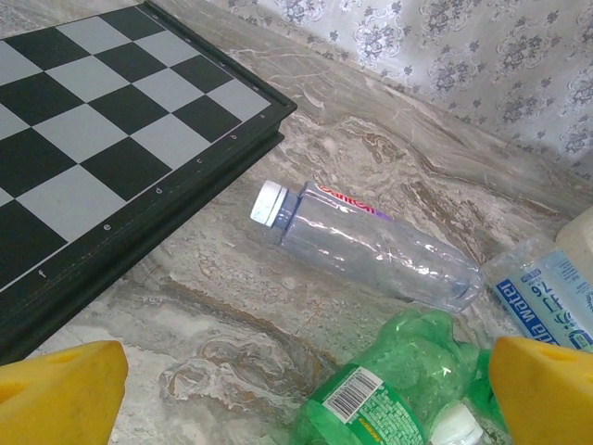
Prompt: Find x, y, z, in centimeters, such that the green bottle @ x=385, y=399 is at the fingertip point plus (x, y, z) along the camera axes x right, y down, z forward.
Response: (4.3, 5.6, 9.5)

